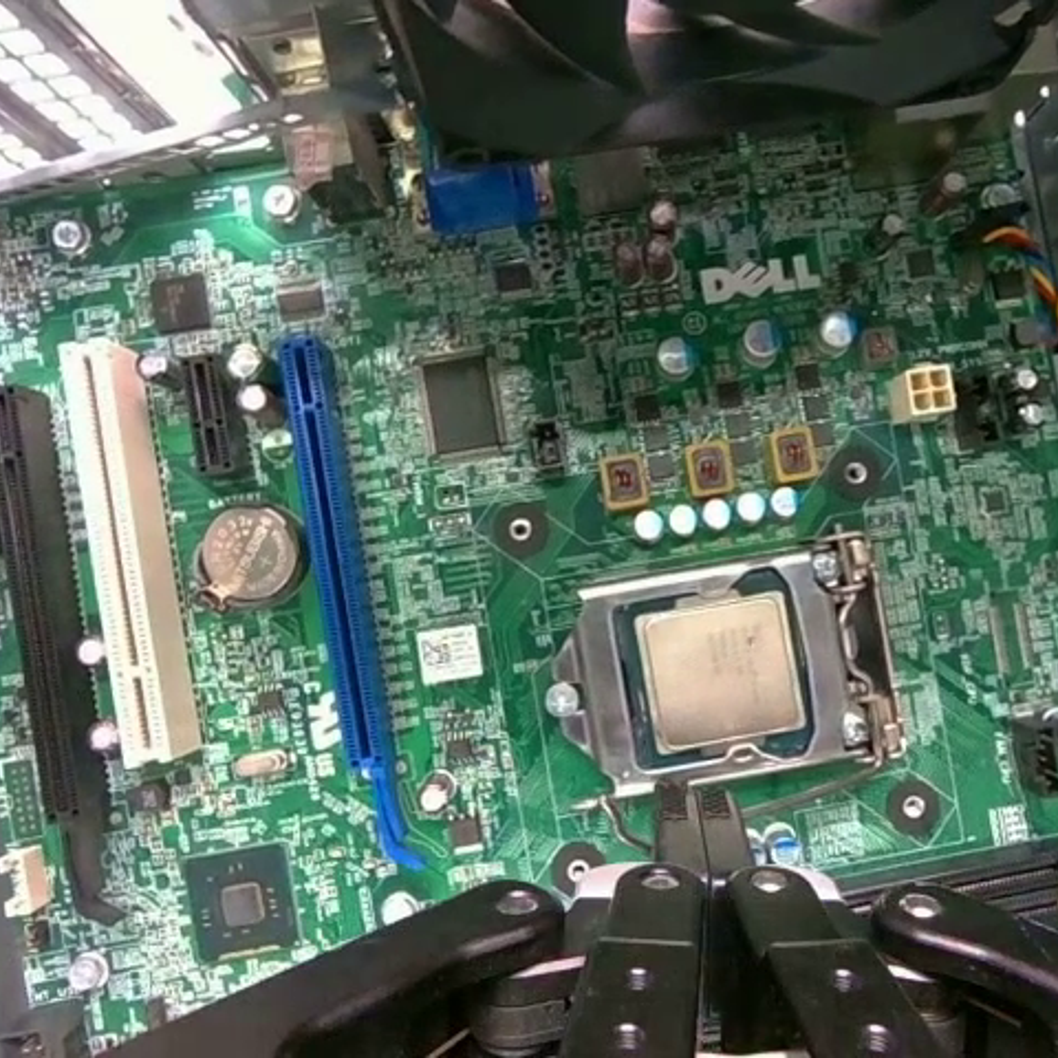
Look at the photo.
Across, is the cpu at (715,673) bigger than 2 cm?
yes
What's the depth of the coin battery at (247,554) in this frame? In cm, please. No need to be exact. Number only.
19
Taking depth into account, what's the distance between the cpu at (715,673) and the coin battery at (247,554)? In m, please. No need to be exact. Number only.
0.10
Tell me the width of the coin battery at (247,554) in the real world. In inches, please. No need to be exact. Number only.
1
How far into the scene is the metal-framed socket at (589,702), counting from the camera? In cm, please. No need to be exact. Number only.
19
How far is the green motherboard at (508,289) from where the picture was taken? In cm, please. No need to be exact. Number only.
20
